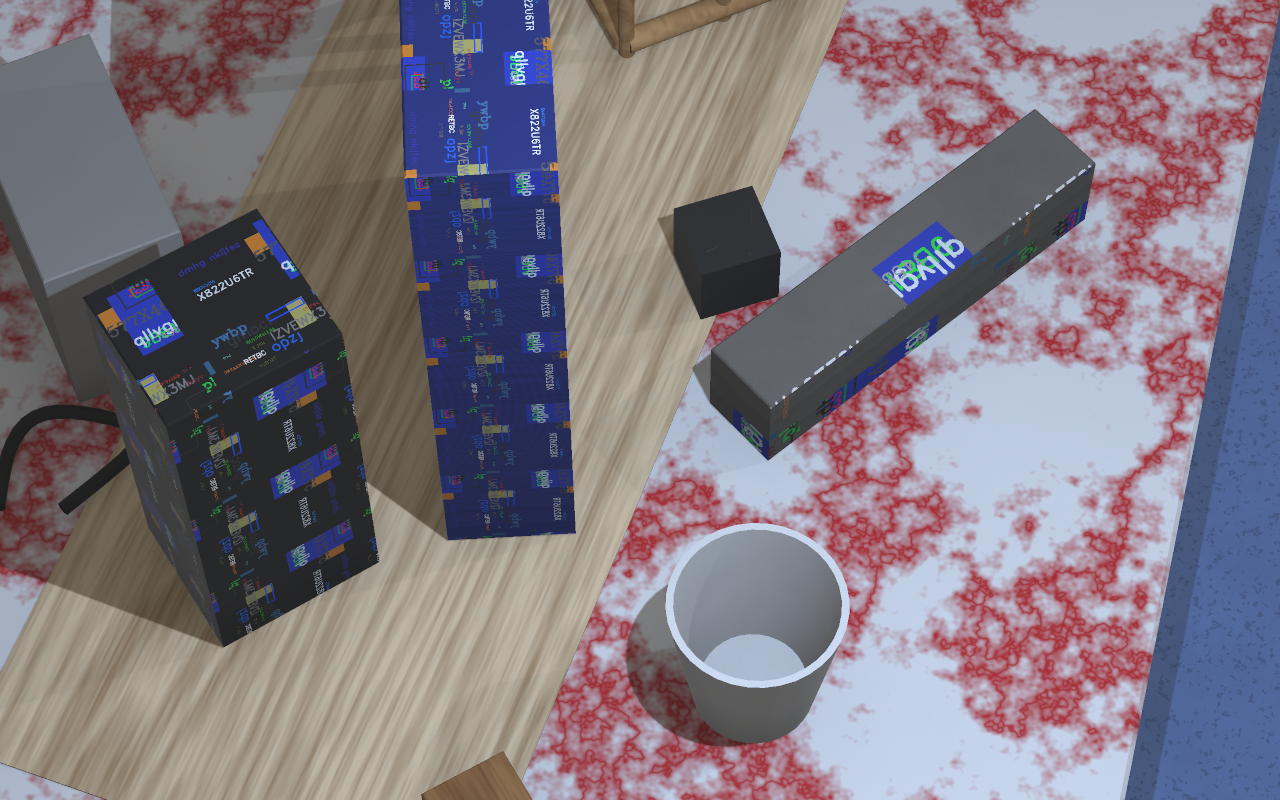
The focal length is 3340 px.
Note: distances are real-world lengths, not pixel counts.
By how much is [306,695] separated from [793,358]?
0.247 m

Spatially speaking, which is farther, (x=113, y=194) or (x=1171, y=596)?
(x=1171, y=596)

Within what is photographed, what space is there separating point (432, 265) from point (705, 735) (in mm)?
256

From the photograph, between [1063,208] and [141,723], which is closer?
[141,723]

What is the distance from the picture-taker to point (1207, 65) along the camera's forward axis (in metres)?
1.533

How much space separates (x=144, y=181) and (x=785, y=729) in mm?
348

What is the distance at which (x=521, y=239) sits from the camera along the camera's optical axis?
121.2cm

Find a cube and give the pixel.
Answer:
(726, 252)

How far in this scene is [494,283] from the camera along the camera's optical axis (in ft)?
4.056

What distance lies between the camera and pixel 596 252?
1483mm

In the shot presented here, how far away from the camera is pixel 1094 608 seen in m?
1.394

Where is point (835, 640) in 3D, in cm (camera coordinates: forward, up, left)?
(130.2, -9.4, -7.6)

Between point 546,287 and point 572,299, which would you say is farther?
point 572,299

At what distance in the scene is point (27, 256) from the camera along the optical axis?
139.6 cm

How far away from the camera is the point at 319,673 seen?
4.527 ft

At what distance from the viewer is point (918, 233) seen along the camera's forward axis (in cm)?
143.3

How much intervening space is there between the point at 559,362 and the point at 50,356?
0.283 metres

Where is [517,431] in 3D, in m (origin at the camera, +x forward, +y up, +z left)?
(1.333, -0.013, 0.049)
